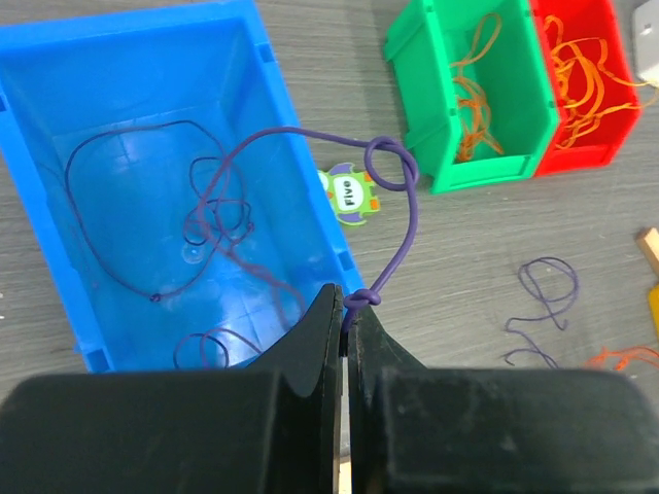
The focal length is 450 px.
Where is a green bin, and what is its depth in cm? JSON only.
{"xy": [431, 31], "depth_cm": 36.2}
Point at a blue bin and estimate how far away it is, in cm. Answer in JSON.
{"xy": [82, 77], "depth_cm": 26.0}
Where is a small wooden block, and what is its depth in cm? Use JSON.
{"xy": [650, 241], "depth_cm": 53.2}
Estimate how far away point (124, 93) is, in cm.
29.4
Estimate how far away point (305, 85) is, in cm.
39.9
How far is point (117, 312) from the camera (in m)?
0.31
